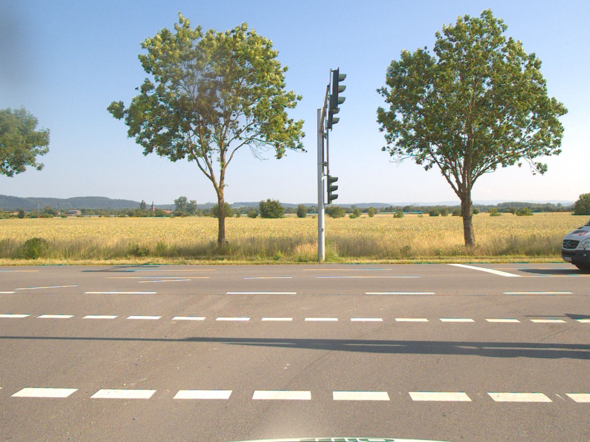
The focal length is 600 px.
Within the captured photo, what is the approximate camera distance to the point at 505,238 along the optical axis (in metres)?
38.3

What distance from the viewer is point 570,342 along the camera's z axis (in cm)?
730

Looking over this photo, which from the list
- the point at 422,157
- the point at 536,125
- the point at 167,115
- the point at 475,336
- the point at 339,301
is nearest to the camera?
the point at 475,336

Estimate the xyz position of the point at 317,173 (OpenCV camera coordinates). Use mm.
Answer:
(955, -1911, 24886)

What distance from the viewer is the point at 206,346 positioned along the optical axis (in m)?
7.27

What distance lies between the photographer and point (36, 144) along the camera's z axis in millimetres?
35685

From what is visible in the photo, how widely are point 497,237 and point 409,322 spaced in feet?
100

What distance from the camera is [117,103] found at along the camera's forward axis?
30.9 m

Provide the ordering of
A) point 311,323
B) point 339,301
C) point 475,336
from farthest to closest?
point 339,301, point 311,323, point 475,336

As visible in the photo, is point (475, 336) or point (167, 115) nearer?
point (475, 336)

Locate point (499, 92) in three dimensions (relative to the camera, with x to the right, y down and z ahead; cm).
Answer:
(1129, -676, 3242)

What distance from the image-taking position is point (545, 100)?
103ft

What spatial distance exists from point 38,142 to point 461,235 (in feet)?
87.0

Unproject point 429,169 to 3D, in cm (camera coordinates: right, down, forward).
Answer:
(866, -315, 3796)

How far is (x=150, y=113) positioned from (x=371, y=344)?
1153 inches

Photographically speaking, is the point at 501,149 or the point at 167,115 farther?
the point at 167,115

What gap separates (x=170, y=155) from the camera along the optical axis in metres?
36.4

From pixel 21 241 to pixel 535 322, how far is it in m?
37.0

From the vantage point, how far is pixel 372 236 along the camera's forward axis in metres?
39.6

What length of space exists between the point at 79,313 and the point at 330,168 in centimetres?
1612

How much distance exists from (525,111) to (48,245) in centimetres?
2802

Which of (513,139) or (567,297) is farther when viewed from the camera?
(513,139)

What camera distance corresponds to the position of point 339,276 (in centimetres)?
1705
